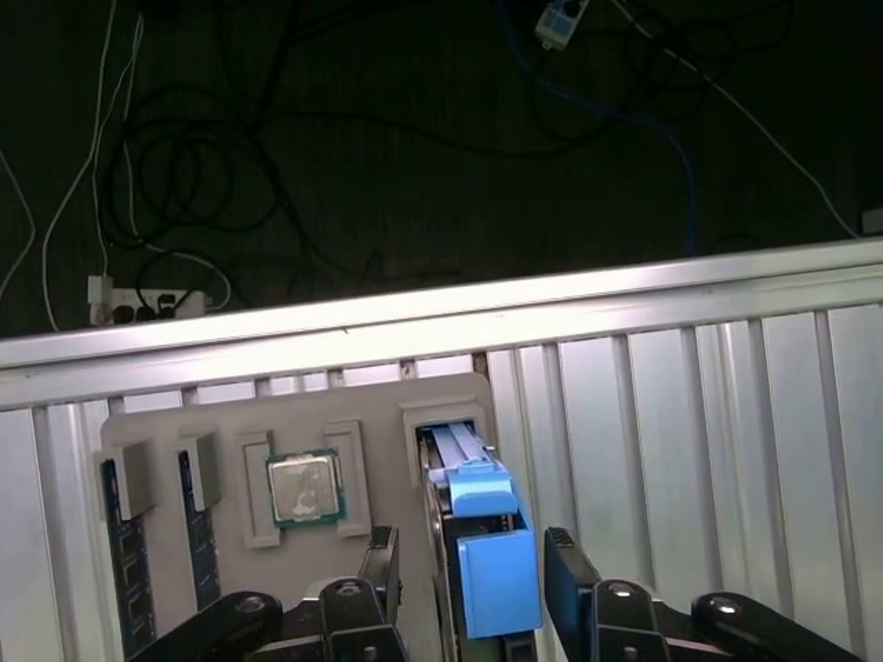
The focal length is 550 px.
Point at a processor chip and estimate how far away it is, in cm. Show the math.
Location: (305, 488)
Edges: (270, 491), (340, 484)
Span in pixels = √((340 - 270)² + (491 - 484)²) = 70 px
Real span ≈ 3.6 cm
Distance from the camera = focal length · real span / span in pixels = 550 · 3.6 / 70 = 28.3 cm
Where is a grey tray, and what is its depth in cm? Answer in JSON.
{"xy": [235, 435], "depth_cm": 28.6}
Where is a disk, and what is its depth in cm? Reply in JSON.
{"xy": [493, 578], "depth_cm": 14.3}
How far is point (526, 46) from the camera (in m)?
1.127
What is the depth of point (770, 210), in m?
1.166
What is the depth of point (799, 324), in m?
0.311
